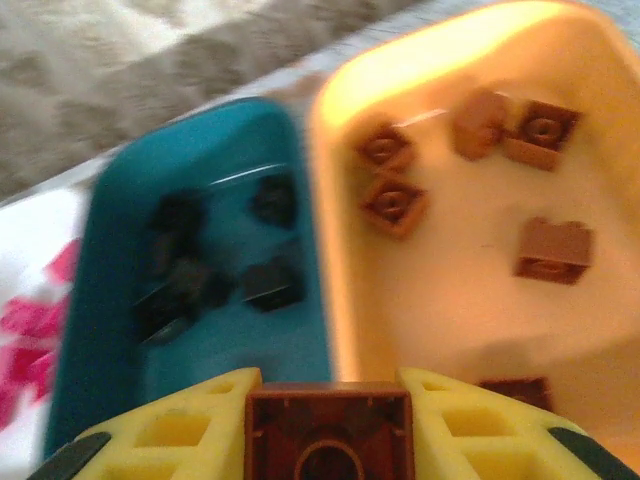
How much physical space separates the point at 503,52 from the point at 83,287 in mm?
301

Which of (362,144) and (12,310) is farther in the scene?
(12,310)

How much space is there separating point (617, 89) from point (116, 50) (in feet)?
1.216

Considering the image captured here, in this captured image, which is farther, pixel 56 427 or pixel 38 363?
pixel 38 363

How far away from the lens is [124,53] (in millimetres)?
343

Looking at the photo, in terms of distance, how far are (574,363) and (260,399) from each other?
18.3 centimetres

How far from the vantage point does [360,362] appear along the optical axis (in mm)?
180

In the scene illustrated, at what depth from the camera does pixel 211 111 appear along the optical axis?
269mm

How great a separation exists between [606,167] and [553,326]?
0.296 ft

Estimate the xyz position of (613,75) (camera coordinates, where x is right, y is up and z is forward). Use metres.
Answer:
(0.144, 0.081, 0.191)

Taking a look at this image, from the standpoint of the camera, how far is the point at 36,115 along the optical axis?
0.378m

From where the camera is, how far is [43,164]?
429 mm

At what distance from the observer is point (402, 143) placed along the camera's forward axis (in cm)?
25.7

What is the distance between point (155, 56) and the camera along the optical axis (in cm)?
35.2

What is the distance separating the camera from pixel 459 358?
0.211 m

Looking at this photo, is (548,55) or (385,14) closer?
(548,55)

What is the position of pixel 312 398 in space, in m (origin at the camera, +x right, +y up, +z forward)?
(-0.002, -0.031, 0.077)
